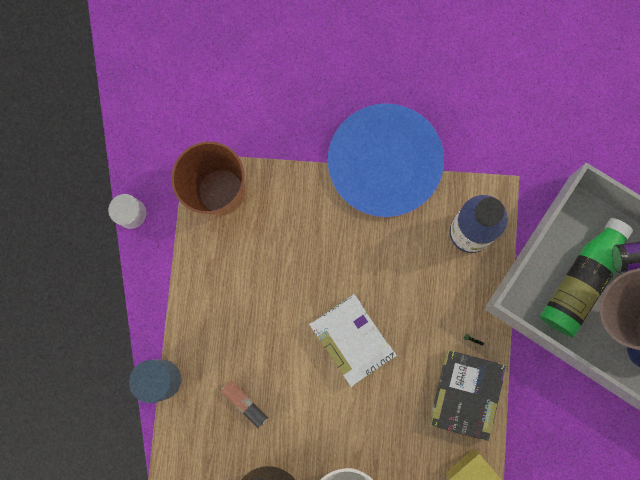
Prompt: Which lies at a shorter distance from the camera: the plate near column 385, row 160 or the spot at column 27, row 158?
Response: The plate near column 385, row 160.

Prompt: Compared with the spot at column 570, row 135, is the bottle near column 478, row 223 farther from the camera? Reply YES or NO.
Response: NO.

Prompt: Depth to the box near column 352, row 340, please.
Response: 36.4 in.

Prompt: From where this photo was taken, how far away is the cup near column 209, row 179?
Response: 38.9 in.

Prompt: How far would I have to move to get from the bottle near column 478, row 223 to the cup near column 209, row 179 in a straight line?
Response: 14.1 in.

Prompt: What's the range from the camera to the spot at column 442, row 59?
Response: 39.2 in.

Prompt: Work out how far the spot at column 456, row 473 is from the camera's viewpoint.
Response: 34.7 in.

